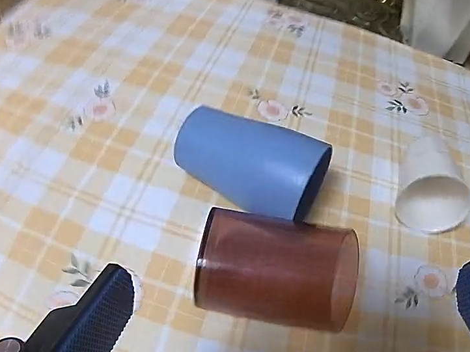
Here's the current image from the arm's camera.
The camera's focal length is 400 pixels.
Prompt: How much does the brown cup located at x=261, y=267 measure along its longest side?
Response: 91 mm

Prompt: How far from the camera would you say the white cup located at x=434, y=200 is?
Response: 316 mm

